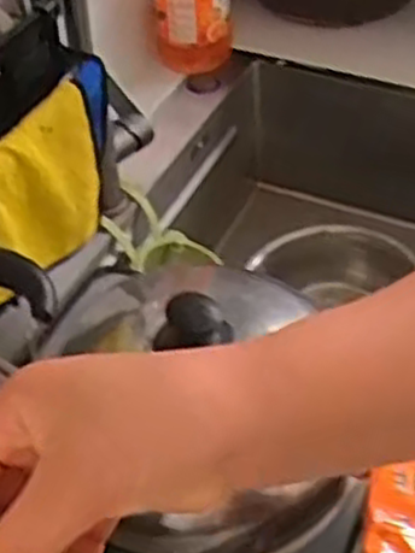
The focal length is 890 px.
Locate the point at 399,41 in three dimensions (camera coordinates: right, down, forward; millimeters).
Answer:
(260, -317, 1171)

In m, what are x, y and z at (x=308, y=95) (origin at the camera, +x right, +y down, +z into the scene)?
(0.124, -0.223, 1.082)

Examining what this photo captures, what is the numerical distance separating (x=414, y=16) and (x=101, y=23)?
0.419 meters

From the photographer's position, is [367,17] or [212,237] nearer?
[367,17]

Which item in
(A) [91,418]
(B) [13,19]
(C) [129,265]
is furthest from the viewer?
(C) [129,265]

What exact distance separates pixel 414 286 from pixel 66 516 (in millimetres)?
159

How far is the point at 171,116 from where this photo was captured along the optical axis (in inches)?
40.76

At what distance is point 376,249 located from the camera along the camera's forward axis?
105.2 centimetres

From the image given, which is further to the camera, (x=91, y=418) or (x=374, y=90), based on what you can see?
(x=374, y=90)

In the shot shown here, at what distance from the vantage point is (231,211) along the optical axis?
4.157 feet

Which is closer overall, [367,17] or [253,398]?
[253,398]

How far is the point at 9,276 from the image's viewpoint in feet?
1.791

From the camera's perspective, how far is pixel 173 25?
1.065m

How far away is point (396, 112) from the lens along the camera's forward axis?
106.3cm

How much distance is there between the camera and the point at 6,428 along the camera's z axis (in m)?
0.332

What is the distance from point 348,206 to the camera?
1.204m

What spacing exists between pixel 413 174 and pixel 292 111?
17.6 centimetres

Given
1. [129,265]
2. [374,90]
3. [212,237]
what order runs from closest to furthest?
[129,265] < [374,90] < [212,237]

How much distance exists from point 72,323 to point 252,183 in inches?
17.63

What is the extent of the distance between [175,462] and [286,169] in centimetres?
90.8

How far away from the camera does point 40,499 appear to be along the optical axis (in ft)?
0.987

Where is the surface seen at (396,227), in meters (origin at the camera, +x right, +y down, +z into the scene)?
(0.252, -0.066, 1.176)
